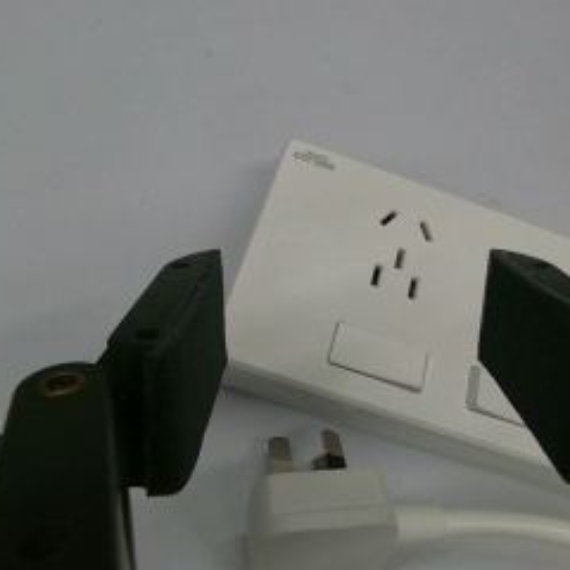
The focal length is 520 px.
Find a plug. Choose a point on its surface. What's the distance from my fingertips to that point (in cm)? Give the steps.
Where the fingertips would meet: pixel (366, 294), depth ≈ 11.2 cm
Plug: pixel (321, 523), depth ≈ 12.1 cm
Ahead = object depth - fingertip depth = 12.1 - 11.2 = 0.9 cm
Right of the fingertips ≈ -1.0 cm
Down from the fingertips ≈ 5.4 cm
Straight-line distance = sqrt(ahead^2 + right^2 + down^2) = sqrt(0.9^2 + (-1.0)^2 + 5.4^2) = 5.6 cm
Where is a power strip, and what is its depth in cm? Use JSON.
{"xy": [352, 305], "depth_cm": 16.1}
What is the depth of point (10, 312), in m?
0.16
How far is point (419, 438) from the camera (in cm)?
15.9
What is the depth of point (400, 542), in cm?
13.7
